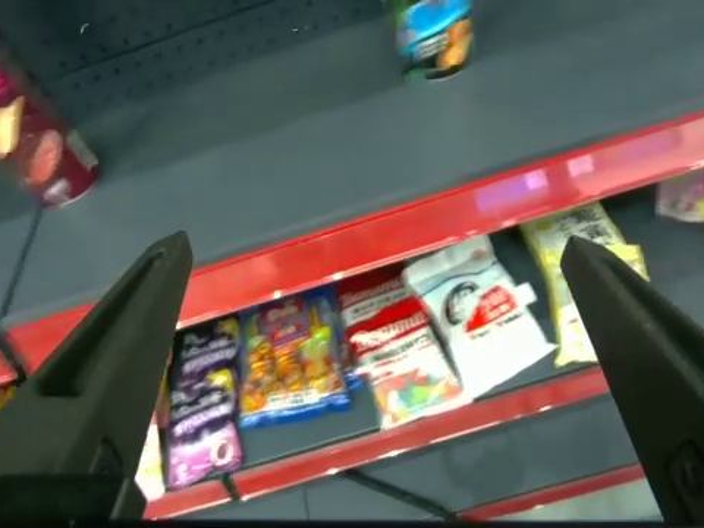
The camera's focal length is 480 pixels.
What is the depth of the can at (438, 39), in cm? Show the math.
True size ≈ 6.1 cm
Edge pixels: (398, 39), (471, 39)
Apparent size = 471 − 398 = 73 px
Depth = focal length × true size / apparent size = 480 × 6.1 / 73 = 40.1 cm
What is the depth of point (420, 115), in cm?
39.1
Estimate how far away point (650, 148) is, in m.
0.32
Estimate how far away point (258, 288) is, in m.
0.34
